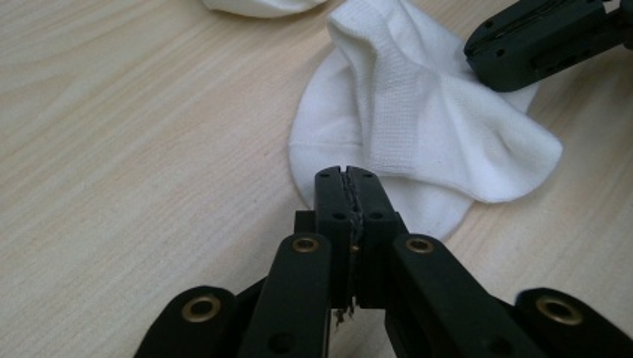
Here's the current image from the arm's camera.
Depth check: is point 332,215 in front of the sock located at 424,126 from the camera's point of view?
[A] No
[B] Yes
[B] Yes
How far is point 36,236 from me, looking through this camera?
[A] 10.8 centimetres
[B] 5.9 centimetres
[A] 10.8 centimetres
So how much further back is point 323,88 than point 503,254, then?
2.0 centimetres.
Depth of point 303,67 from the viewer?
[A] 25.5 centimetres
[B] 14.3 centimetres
[B] 14.3 centimetres
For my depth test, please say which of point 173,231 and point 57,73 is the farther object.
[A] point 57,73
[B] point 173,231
[A] point 57,73
